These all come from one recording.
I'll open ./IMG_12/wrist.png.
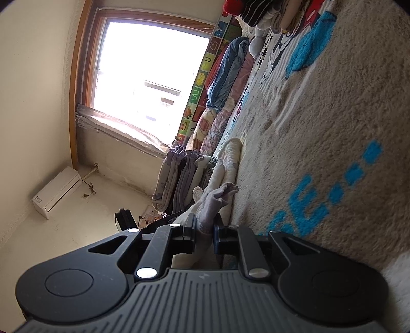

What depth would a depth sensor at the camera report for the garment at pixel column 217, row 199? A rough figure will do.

roughly 118 millimetres

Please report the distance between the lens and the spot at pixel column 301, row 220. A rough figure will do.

roughly 86 millimetres

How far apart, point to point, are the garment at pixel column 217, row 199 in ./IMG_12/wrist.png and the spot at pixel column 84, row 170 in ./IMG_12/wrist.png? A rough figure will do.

roughly 3084 millimetres

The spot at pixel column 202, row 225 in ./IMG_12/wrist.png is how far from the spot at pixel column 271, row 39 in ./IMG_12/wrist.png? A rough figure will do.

roughly 596 millimetres

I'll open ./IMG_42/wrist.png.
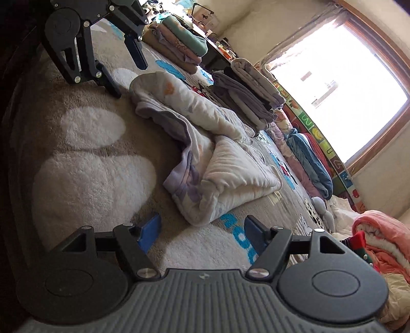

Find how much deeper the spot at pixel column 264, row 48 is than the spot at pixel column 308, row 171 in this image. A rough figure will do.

roughly 528 millimetres

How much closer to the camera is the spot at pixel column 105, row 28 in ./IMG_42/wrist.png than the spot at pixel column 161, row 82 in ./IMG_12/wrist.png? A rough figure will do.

1520 millimetres

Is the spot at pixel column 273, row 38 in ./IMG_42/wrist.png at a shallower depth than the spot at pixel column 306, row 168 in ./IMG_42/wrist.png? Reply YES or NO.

NO

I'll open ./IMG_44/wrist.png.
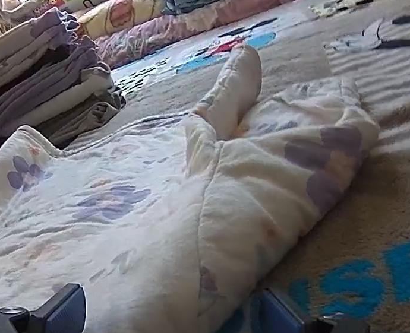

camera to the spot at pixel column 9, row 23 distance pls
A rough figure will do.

roughly 1765 millimetres

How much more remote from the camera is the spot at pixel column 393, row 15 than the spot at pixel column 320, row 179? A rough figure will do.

roughly 312 millimetres

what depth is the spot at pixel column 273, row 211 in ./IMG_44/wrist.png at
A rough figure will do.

roughly 181 millimetres

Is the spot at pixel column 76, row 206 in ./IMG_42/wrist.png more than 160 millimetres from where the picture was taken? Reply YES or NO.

NO

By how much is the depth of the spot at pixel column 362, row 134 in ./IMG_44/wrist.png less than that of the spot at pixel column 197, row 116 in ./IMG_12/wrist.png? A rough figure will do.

1608 millimetres

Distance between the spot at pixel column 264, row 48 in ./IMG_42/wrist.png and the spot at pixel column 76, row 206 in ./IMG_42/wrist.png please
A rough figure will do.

roughly 2322 millimetres

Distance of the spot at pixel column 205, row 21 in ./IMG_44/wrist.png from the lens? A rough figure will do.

roughly 1273 millimetres

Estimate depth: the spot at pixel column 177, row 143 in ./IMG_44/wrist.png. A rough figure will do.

roughly 359 millimetres

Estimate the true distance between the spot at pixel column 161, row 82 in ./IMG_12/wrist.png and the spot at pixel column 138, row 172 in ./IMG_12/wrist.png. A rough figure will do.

roughly 1225 millimetres

